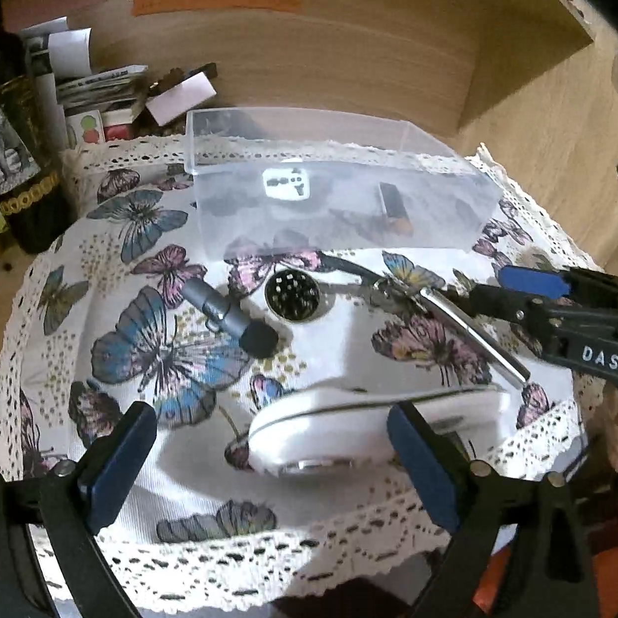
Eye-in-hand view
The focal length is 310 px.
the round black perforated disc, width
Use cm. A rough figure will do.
About 4 centimeters across.
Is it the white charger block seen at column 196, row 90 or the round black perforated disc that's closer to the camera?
the round black perforated disc
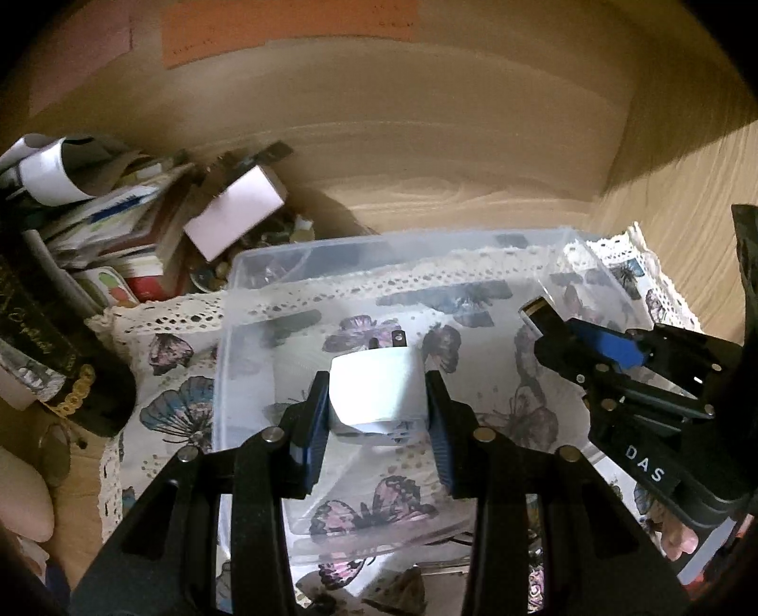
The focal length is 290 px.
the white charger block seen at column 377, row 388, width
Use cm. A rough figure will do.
About 3 centimeters across.
